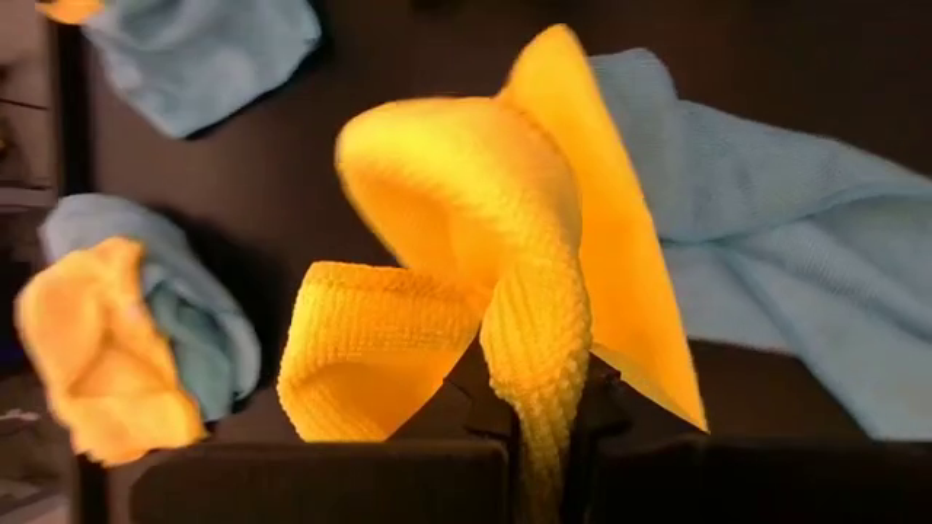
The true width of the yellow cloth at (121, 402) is 4 inches.
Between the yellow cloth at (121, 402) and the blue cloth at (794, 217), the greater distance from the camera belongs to the yellow cloth.
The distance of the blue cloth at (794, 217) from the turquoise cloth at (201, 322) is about 16 inches.
